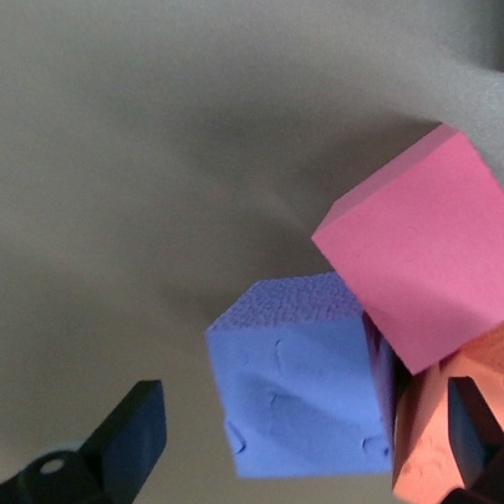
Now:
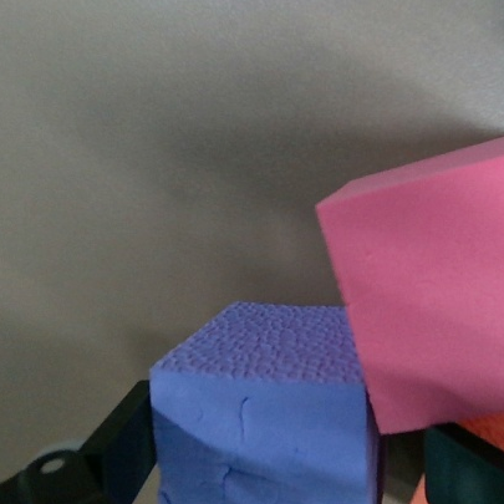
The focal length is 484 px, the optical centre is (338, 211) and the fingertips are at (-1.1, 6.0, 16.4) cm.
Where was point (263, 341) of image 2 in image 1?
[284, 302]
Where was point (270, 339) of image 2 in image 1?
[289, 300]
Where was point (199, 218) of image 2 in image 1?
[215, 188]
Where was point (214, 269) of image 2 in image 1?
[232, 234]
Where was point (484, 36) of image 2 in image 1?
[431, 49]
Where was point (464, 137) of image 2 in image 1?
[419, 129]
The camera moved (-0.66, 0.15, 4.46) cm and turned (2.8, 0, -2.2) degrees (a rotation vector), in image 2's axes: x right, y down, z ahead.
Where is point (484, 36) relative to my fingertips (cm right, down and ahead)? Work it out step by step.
Same point in image 1: (431, 49)
Lens distortion: small
Corrected for the turn = (431, 49) rotated by (-2.8, 0, 2.2) degrees = (435, 79)
Parallax in x = 435 - 484 = -49 px
Pixels from centre = 435 - 338 = 97 px
Depth = (focal length · move right - pixels from centre · move ahead) / parallax = (484 · (-0.66) - 97 · 4.46) / (-49) = (-319.44 - 432.62) / (-49) = -752.06 / (-49) = 15.3 cm
Right of the camera = (x - centre x) · depth / focal length = (484 - 338) · 15.3 / 484 = 4.6 cm
Down from the camera = (y - centre y) · depth / focal length = (36 - 211) · 15.3 / 484 = -5.5 cm
From the fingertips = (right, down, depth) - fingertips = (4.6, -5.5, 15.3) - (-1.1, 6.0, 16.4) = (5.7, -11.5, -1.1) cm
Between the fingers? no
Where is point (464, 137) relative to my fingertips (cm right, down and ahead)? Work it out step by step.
Same point in image 1: (419, 129)
Lens distortion: small
Corrected for the turn = (419, 129) rotated by (-2.8, 0, 2.2) degrees = (421, 156)
Parallax in x = 421 - 464 = -43 px
Pixels from centre = 421 - 338 = 83 px
Depth = (focal length · move right - pixels from centre · move ahead) / parallax = (484 · (-0.66) - 83 · 4.46) / (-43) = (-319.44 - 370.18) / (-43) = -689.62 / (-43) = 16.0 cm
Right of the camera = (x - centre x) · depth / focal length = (464 - 338) · 16.0 / 484 = 4.2 cm
Down from the camera = (y - centre y) · depth / focal length = (137 - 211) · 16.0 / 484 = -2.4 cm
From the fingertips = (right, down, depth) - fingertips = (4.2, -2.4, 16.0) - (-1.1, 6.0, 16.4) = (5.3, -8.4, -0.4) cm
Between the fingers? no
